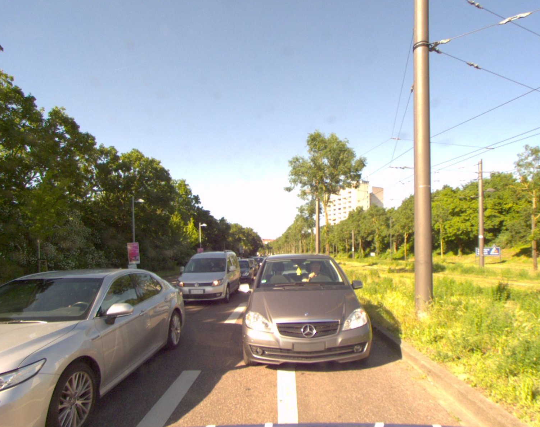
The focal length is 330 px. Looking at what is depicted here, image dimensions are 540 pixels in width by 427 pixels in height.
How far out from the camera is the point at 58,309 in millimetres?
4340

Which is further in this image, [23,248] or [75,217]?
[75,217]

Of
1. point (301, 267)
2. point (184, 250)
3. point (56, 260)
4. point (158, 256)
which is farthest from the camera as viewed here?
point (184, 250)

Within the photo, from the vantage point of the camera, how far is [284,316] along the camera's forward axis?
423 cm

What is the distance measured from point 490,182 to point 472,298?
58.9 m

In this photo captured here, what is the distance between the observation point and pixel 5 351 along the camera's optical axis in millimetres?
2732

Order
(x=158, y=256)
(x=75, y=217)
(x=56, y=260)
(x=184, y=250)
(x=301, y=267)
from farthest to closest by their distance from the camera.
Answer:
(x=184, y=250) → (x=158, y=256) → (x=75, y=217) → (x=56, y=260) → (x=301, y=267)

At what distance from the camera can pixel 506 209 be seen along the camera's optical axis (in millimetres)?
47447

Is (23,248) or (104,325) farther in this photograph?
(23,248)

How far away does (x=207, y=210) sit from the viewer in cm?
6163

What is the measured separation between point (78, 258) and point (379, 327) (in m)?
22.5

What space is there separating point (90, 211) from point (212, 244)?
4343cm

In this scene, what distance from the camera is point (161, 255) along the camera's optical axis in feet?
133

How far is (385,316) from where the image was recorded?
620cm

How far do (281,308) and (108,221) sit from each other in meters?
31.1

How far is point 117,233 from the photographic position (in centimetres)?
2819

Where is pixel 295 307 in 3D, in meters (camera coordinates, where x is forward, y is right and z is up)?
(4.43, 0.35, -1.31)

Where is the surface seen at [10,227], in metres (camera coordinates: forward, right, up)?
(17.68, -14.00, -0.81)

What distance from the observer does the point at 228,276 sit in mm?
11471

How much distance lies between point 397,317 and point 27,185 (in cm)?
2268

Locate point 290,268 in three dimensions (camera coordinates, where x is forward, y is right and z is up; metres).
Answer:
(5.53, 0.34, -0.95)

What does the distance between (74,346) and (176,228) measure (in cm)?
3876

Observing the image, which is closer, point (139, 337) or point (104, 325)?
point (104, 325)
